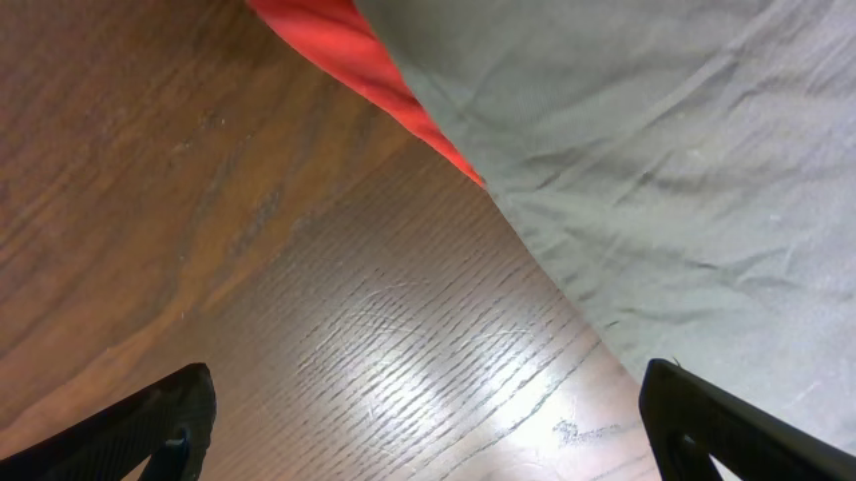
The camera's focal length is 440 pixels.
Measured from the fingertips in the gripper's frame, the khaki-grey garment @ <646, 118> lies 9.9 cm right, 4.0 cm up and 12.7 cm forward.
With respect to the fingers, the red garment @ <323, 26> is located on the left.
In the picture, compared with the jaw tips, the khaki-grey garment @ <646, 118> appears higher.
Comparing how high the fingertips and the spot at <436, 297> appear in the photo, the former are lower.
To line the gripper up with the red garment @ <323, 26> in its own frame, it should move 4.3 cm left and 7.7 cm up.
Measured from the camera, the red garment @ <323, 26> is 18.2 cm away.
